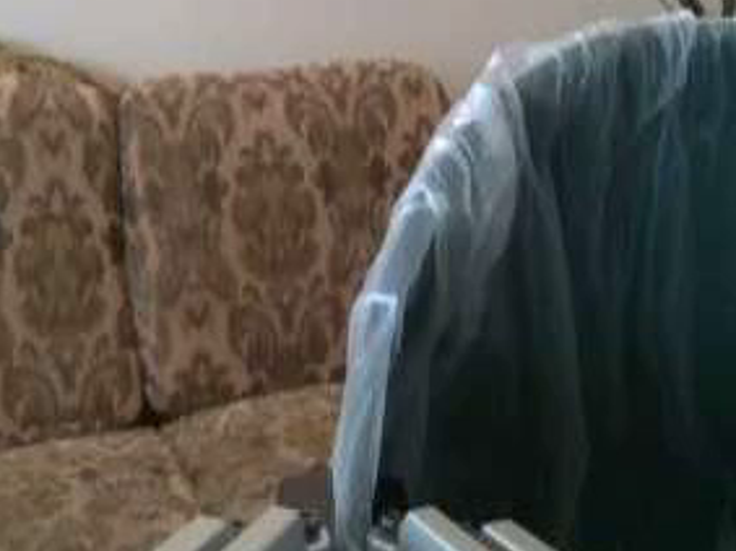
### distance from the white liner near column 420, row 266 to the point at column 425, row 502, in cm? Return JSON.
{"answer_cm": 5}

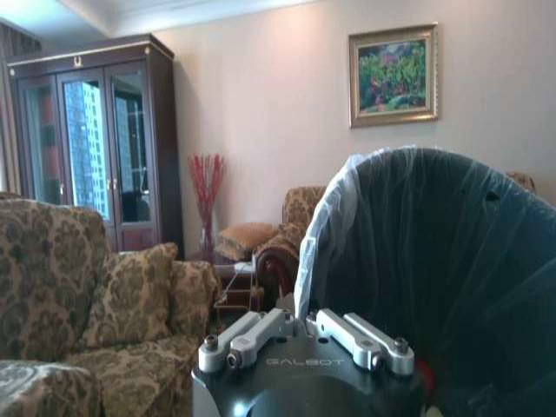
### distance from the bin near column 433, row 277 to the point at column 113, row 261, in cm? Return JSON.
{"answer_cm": 162}

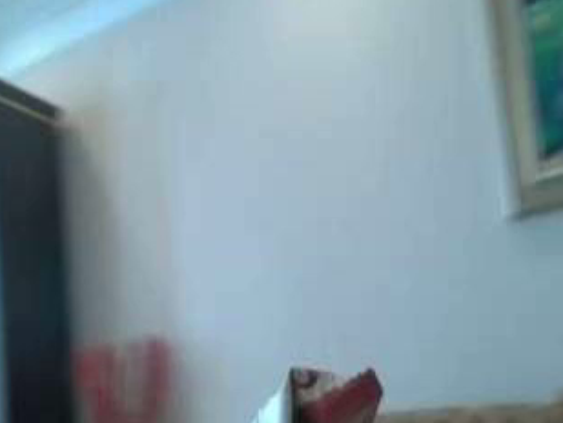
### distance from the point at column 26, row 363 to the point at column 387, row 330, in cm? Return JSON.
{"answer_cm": 138}

